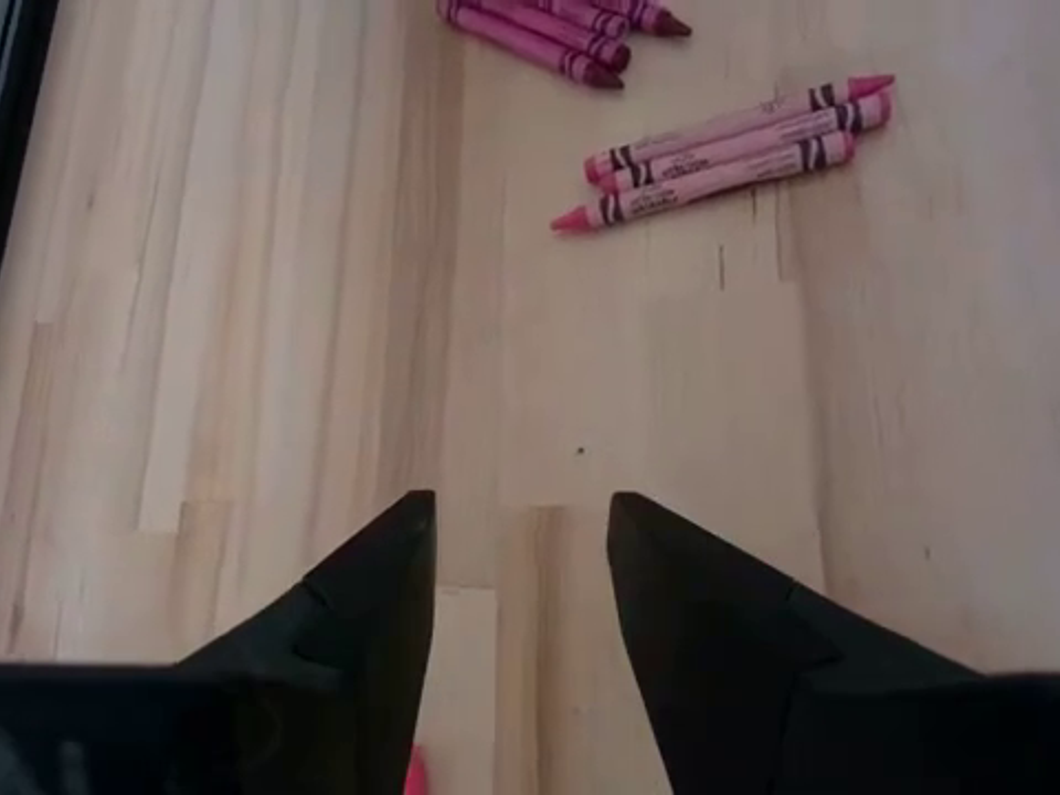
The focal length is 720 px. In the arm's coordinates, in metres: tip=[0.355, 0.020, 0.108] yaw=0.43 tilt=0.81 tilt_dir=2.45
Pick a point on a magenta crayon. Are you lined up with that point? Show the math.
Magenta crayon: pixel (820, 153)
Where the gripper would land if lowered straight down: (662, 596)
Gap right in the picture: about 0.061 m
Gap up in the picture: about 0.123 m
Picture right, in the arm's axes = (cos(yaw), sin(yaw)) = (cos(0.43), sin(0.43)) = (0.909, 0.417)
Picture up, in the arm's axes = (-sin(yaw), cos(yaw)) = (-0.417, 0.909)
Move = gap right * picture right + gap up * picture up = 0.061 * (0.909, 0.417) + 0.123 * (-0.417, 0.909) = (0.004, 0.137) m
Goal = tip + move = (0.355, 0.020) + (0.004, 0.137) = (0.359, 0.157) m
Length of the move = sqrt(0.004^2 + 0.137^2) = 0.137 m
Lined up (within 0.02 m)? 0.137 >= 0.02, so no
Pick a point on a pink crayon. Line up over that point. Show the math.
Pink crayon: pixel (864, 113)
Where the gripper would land if lowered straight down: (662, 596)
Gap right in the picture: about 0.073 m
Gap up in the picture: about 0.131 m
Picture right, in the arm's axes = (cos(yaw), sin(yaw)) = (cos(0.43), sin(0.43)) = (0.909, 0.417)
Picture up, in the arm's axes = (-sin(yaw), cos(yaw)) = (-0.417, 0.909)
Move = gap right * picture right + gap up * picture up = 0.073 * (0.909, 0.417) + 0.131 * (-0.417, 0.909) = (0.012, 0.150) m
Goal = tip + move = (0.355, 0.020) + (0.012, 0.150) = (0.367, 0.170) m
Length of the move = sqrt(0.012^2 + 0.150^2) = 0.150 m
Lined up already (within 0.02 m)? 0.150 >= 0.02, so no
